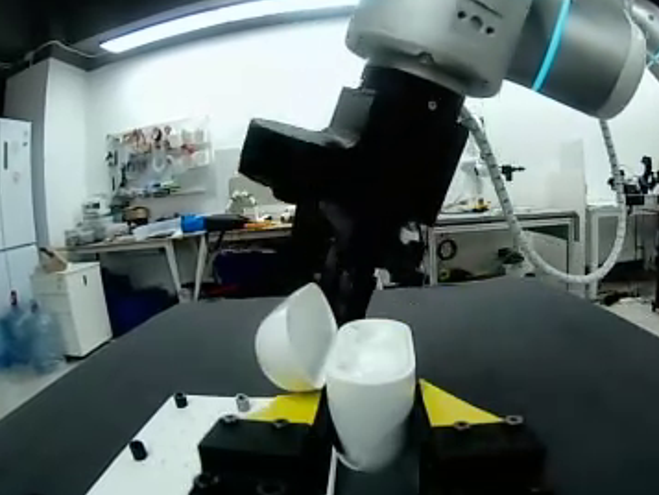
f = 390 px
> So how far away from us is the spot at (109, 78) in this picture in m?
3.23m
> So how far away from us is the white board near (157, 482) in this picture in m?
0.20m
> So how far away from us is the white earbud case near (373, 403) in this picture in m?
0.10m
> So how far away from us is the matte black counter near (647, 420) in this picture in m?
0.20m
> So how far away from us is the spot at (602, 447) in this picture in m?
0.19m
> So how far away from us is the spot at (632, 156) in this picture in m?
2.67m
